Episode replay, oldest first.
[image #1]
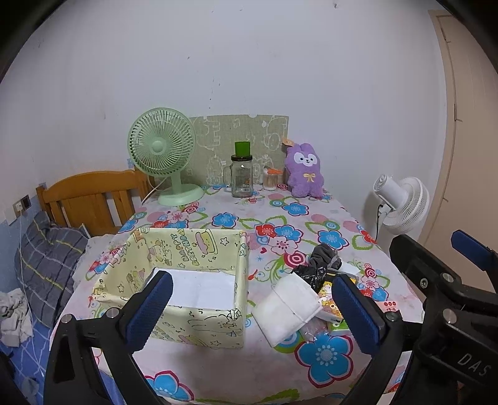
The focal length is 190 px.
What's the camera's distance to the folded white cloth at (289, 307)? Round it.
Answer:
23 centimetres
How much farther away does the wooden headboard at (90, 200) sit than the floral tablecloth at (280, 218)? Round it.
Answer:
18 centimetres
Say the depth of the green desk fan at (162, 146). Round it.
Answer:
47 centimetres
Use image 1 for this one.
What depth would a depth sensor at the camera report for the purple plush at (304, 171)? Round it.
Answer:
64 centimetres
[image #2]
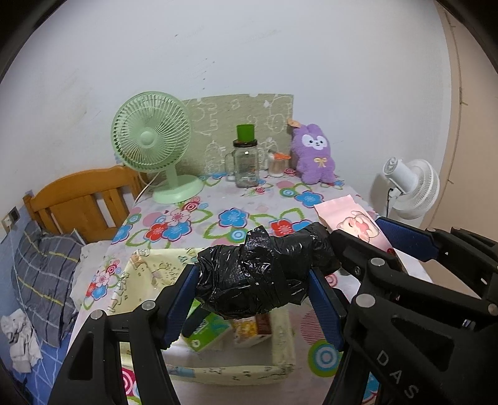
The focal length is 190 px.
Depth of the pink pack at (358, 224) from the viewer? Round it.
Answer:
12 centimetres
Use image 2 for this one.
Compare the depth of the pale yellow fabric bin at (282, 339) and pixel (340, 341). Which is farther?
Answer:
the pale yellow fabric bin at (282, 339)
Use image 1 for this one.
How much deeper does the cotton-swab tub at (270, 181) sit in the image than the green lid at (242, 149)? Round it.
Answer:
11 centimetres
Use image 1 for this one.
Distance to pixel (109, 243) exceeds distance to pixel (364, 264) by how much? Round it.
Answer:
6 centimetres
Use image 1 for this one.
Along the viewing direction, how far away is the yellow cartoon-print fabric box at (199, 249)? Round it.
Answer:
31 centimetres
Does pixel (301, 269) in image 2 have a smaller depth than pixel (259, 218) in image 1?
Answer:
yep
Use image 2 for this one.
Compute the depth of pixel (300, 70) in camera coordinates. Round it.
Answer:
50 centimetres
